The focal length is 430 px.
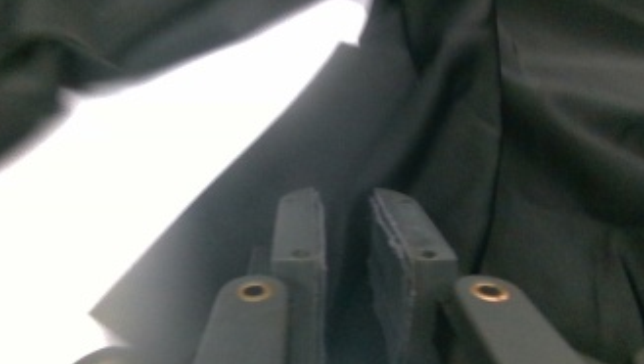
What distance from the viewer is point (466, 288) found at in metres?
0.07

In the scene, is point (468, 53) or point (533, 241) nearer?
point (533, 241)

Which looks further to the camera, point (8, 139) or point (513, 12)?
point (513, 12)

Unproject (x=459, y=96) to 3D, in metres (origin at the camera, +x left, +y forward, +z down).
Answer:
(-0.046, 0.144, -0.028)

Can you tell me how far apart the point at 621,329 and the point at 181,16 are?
16.3cm

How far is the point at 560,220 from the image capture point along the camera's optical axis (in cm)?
12.6

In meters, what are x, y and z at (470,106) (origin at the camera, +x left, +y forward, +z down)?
(-0.048, 0.141, -0.024)

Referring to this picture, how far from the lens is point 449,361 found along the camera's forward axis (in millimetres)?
68

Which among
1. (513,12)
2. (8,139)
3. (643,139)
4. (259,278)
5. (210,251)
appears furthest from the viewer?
(513,12)

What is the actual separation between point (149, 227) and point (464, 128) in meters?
0.10

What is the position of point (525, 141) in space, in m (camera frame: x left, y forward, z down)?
(-0.065, 0.139, -0.013)

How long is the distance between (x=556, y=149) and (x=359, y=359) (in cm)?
9.2

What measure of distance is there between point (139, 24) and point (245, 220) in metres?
0.09

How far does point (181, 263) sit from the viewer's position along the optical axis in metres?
0.10

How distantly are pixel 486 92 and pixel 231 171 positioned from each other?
0.286 ft

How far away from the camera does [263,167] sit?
4.67 inches

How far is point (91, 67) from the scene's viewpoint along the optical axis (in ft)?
0.44

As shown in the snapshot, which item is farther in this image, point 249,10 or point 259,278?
point 249,10

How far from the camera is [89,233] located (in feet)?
0.38

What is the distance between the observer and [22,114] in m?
0.12

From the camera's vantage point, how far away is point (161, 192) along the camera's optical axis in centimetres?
12.5

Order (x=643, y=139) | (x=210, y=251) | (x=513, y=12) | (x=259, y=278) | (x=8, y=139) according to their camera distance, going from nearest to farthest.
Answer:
1. (x=259, y=278)
2. (x=210, y=251)
3. (x=8, y=139)
4. (x=643, y=139)
5. (x=513, y=12)

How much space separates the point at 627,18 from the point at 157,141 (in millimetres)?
194
